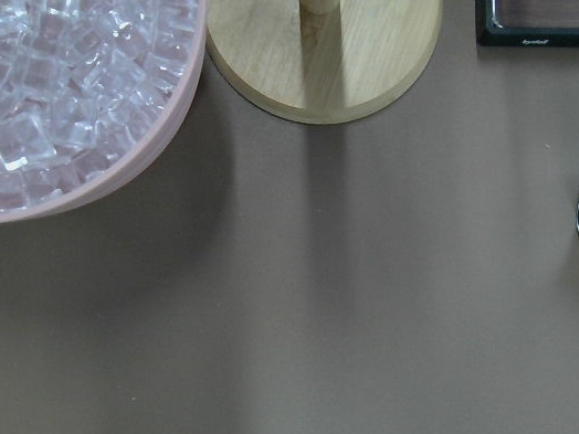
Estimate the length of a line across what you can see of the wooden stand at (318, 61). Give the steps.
Physical size ≈ 13.2 cm
Edges: (214, 61), (428, 61)
Size in pixels = 428 − 214 = 214 px
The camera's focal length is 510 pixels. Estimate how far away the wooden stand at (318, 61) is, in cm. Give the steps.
Distance from the camera = focal length × physical size ÷ size in pixels = 510 × 13.2 ÷ 214 = 31.5 cm
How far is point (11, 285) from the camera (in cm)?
30.6
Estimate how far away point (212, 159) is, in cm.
31.5
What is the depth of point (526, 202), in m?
0.323
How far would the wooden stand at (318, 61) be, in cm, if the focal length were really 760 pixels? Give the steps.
Distance from the camera = focal length × physical size ÷ size in pixels = 760 × 13.2 ÷ 214 = 46.9 cm
